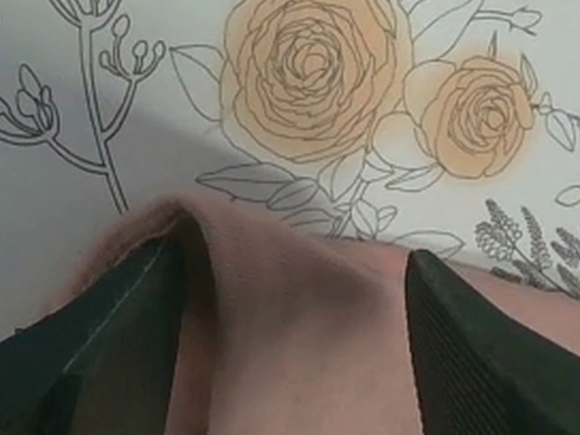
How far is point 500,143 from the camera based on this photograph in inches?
7.15

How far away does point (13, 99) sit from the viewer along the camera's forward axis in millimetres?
139

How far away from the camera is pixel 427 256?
0.137 meters

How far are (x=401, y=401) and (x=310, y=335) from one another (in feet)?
0.100

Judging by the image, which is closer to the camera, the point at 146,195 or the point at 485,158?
the point at 146,195

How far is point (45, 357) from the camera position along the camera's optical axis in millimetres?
94

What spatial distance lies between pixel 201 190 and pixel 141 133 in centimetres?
1.6

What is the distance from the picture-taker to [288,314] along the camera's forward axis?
0.511 feet

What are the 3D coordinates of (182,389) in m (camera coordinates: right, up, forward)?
(-0.021, -0.033, 0.162)

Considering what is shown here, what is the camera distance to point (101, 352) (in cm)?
9.6

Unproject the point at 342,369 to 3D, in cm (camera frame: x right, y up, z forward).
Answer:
(1.0, -3.0, 16.7)

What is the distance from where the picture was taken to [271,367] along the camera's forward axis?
0.159 metres

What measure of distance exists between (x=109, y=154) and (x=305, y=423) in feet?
0.215

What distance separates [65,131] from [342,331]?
0.064 meters

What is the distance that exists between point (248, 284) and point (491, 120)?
6.7 cm

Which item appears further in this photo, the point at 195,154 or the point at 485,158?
the point at 485,158

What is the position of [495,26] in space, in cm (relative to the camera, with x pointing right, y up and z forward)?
(4.3, 4.0, 17.1)

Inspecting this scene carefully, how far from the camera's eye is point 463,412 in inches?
3.81

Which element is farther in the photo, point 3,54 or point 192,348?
point 192,348

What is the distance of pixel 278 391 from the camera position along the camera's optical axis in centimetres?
16.2

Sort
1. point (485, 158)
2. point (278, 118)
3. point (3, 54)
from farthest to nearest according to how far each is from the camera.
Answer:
point (485, 158), point (278, 118), point (3, 54)

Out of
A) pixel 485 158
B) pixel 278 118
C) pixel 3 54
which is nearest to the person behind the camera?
pixel 3 54
